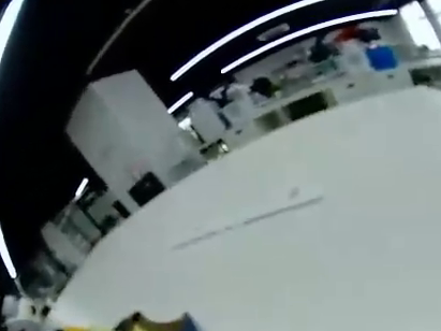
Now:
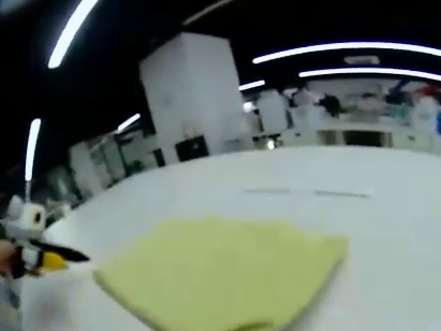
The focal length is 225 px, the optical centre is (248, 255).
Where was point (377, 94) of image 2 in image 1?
[301, 58]
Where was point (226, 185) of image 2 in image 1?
[163, 241]
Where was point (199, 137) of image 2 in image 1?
[146, 174]
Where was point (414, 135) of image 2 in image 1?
[353, 82]
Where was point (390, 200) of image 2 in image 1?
[351, 193]
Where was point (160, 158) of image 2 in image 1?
[121, 209]
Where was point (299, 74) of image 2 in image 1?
[222, 71]
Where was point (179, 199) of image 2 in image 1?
[124, 276]
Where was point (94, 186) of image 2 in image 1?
[76, 258]
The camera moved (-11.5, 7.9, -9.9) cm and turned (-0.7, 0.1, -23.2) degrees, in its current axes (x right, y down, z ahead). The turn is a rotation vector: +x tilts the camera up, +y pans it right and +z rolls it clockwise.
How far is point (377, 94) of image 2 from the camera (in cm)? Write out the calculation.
Match in image 1: (301, 58)
Lens distortion: too large to triangulate
Estimated depth ≈ 422.0 cm
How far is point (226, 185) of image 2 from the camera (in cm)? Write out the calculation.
Match in image 1: (163, 241)
Lens distortion: too large to triangulate
Estimated depth ≈ 61.7 cm
